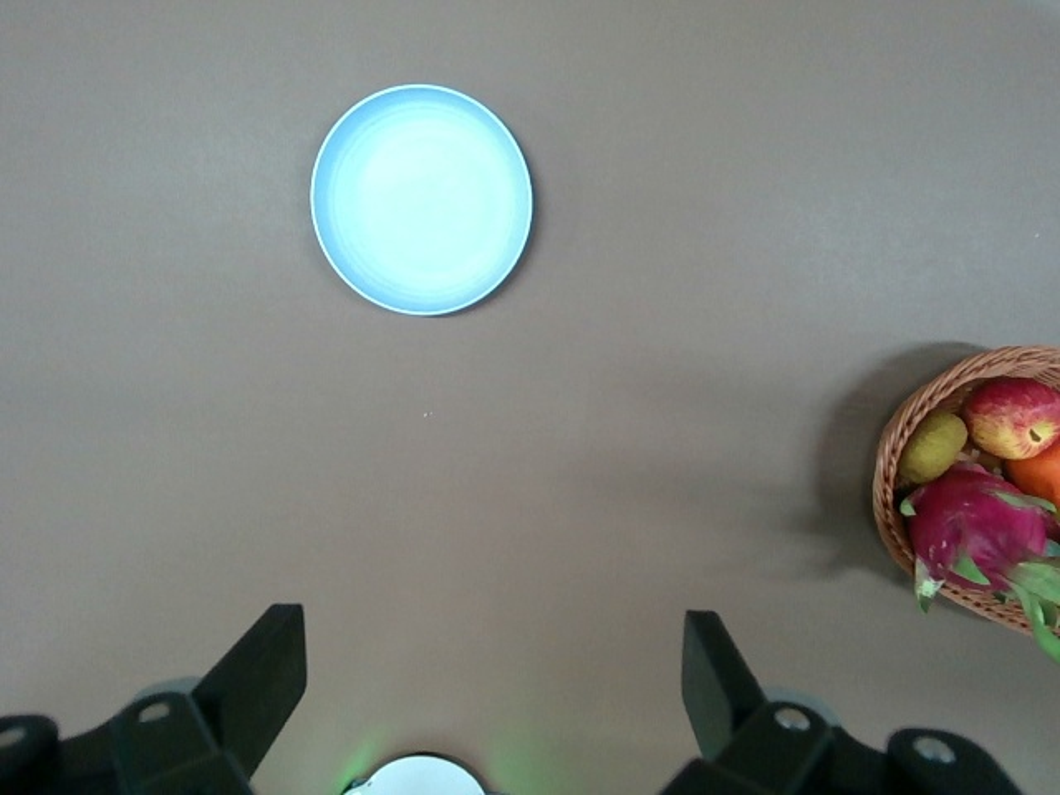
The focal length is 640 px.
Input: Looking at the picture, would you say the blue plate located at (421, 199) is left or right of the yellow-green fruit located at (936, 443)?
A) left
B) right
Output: A
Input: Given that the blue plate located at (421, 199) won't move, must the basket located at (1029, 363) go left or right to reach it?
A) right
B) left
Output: B
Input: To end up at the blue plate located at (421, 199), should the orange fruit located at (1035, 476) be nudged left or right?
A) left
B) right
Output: A
